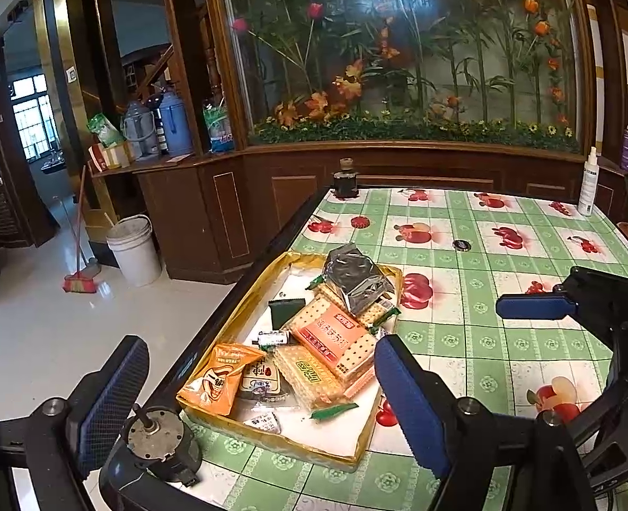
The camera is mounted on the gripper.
<question>Depth reading at the orange cracker pack at pixel (333,334)? (Unit: inches)</question>
<answer>13.6</answer>
<question>Depth reading at the silver foil bag at pixel (354,273)? (Unit: inches)</question>
<answer>14.9</answer>
<question>Depth reading at the orange chip bag at pixel (219,374)? (Unit: inches)</question>
<answer>12.2</answer>
